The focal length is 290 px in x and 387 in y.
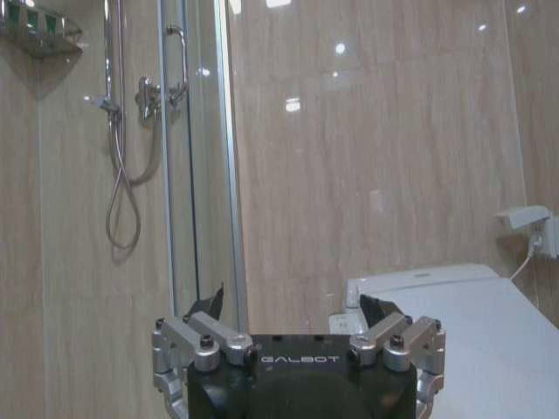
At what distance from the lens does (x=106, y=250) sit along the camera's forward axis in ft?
3.590

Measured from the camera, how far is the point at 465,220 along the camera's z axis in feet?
3.184

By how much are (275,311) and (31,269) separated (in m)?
0.942

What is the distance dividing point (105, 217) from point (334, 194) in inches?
35.10

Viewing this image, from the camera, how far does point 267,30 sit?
44.06 inches

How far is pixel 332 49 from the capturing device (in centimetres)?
109.9

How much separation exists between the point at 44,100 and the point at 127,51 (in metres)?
0.396

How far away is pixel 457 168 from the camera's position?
0.996 m

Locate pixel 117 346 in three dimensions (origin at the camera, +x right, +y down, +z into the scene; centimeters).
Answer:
(-61.6, 35.3, 105.0)

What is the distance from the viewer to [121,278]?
1078 mm

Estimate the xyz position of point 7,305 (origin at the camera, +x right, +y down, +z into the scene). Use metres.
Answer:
(-0.967, 0.224, 0.993)

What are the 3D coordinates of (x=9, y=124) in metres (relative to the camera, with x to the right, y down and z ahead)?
(-1.014, -0.266, 1.043)

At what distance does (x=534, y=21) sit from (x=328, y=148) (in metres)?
0.730

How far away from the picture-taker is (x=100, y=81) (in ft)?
3.787

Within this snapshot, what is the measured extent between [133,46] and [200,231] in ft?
2.576

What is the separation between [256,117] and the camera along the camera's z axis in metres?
1.093

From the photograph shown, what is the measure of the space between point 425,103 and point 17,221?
1.544 meters

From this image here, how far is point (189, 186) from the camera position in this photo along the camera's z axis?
2.279 feet
